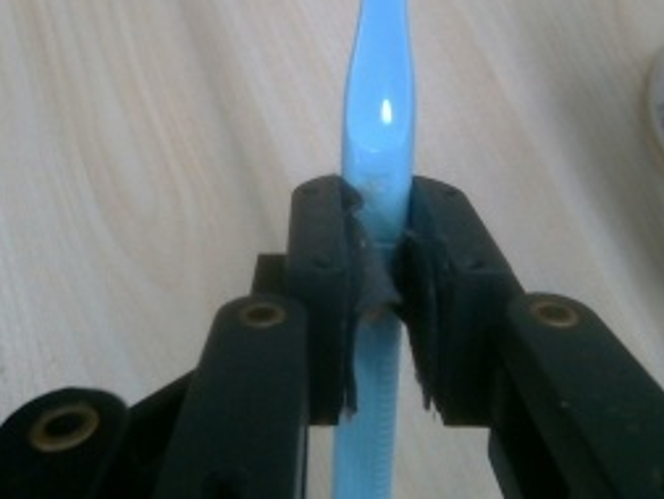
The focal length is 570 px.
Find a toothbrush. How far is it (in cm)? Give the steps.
Pixel: (381, 38)
Edges: (348, 183), (411, 185)
Size in pixels = sqrt((411 - 348)^2 + (185 - 183)^2) = 63 px
Physical size ≈ 1.0 cm
Depth = focal length * physical size / size in pixels = 570 * 1.0 / 63 = 9.0 cm
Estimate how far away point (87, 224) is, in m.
0.18
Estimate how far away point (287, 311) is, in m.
0.07
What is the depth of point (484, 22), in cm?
20.3
